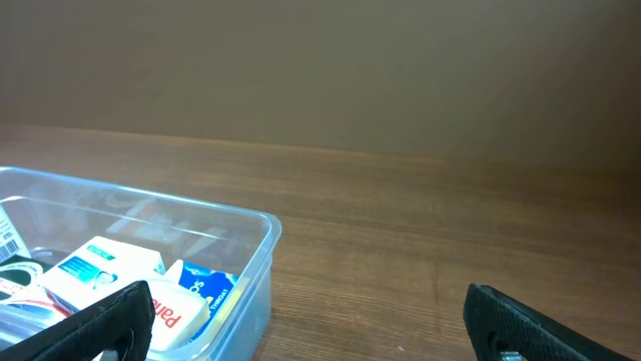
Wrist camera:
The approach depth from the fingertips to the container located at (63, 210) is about 21.7 centimeters.
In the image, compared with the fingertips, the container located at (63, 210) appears higher.
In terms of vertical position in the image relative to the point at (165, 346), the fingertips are further up.
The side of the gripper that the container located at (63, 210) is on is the left.
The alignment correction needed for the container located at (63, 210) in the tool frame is 26.6 centimeters left and 9.7 centimeters down.
